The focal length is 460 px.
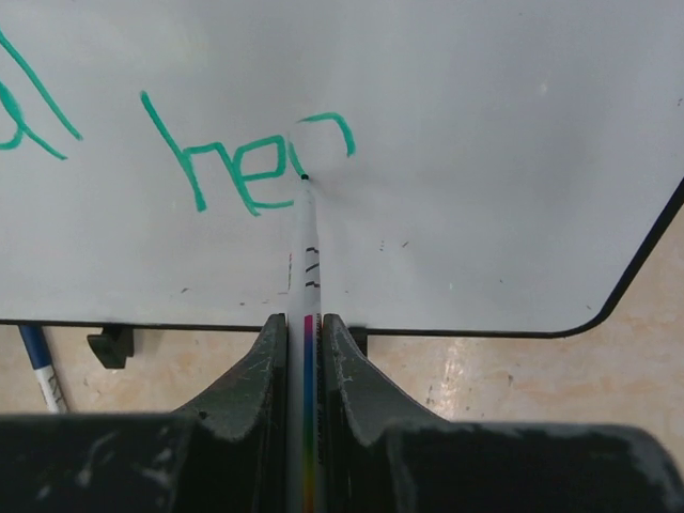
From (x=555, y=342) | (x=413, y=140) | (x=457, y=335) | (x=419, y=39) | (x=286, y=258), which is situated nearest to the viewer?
(x=419, y=39)

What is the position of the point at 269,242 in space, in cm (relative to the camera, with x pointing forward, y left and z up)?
(21.5, 3.4, 0.7)

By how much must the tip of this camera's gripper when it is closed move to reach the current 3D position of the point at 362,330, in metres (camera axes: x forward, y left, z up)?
(0.115, -0.022, -0.021)

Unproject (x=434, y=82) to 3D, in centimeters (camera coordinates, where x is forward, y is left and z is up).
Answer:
(15.3, -3.0, 5.7)

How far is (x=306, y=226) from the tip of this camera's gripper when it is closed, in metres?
0.04

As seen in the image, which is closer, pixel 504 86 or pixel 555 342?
pixel 504 86

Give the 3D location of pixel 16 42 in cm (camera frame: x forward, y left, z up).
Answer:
(14.7, 10.8, 7.1)

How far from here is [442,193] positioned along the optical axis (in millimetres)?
188

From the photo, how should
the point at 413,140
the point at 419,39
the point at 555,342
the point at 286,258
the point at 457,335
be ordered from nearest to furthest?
the point at 419,39, the point at 413,140, the point at 286,258, the point at 457,335, the point at 555,342

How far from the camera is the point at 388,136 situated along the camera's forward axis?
16.9 centimetres

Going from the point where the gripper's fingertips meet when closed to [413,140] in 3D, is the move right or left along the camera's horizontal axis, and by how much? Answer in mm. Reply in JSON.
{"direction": "right", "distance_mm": 36}

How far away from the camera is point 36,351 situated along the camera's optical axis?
0.960ft

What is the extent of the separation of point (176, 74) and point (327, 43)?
0.172ft

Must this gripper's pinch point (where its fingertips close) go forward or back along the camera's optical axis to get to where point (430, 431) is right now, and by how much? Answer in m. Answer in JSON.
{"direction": "back", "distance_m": 0.115}

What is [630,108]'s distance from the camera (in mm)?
156

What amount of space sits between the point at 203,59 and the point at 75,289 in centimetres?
16.6

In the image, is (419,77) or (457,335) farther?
(457,335)

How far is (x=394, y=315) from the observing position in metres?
0.25

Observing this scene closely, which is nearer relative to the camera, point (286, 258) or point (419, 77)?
point (419, 77)

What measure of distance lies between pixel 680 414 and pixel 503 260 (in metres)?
0.18

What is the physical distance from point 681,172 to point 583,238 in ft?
0.14

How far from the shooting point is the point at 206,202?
198 mm

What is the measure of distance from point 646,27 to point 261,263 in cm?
17.1

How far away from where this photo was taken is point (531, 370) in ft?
0.95

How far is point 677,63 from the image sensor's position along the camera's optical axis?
14.4 cm

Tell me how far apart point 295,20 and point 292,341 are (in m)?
0.10

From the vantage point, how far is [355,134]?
16.9 centimetres
